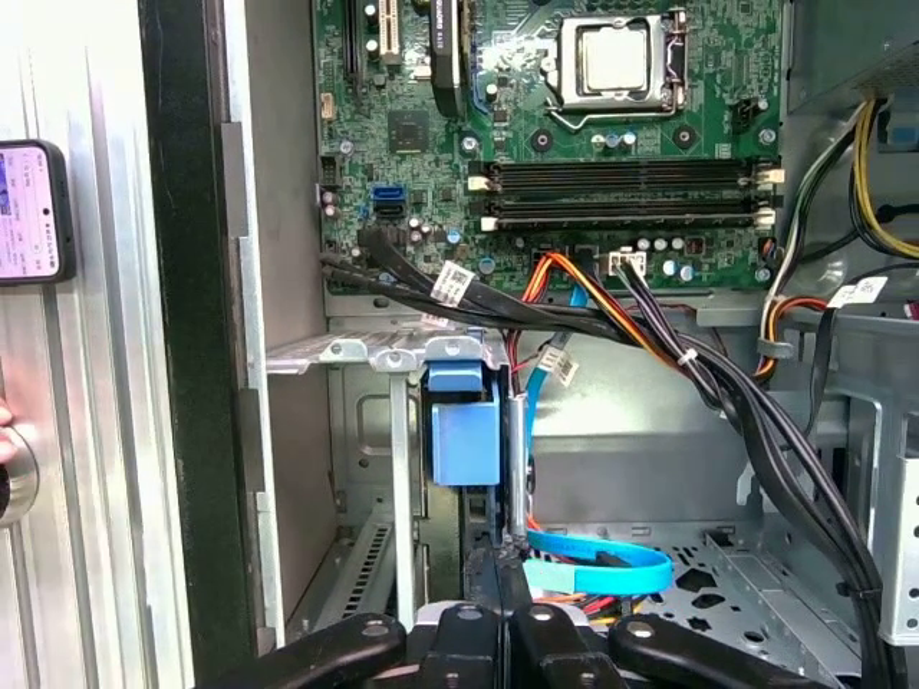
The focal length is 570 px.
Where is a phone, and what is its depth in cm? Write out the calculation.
Position in the image: (30, 207)
Edges: (38, 139), (38, 283)
Size in pixels = 283 − 139 = 144 px
Actual size ≈ 8.0 cm
Distance from the camera = focal length × actual size ÷ size in pixels = 570 × 8.0 ÷ 144 = 31.7 cm
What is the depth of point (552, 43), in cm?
29.5
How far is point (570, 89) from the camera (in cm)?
29.3
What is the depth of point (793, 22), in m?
0.29
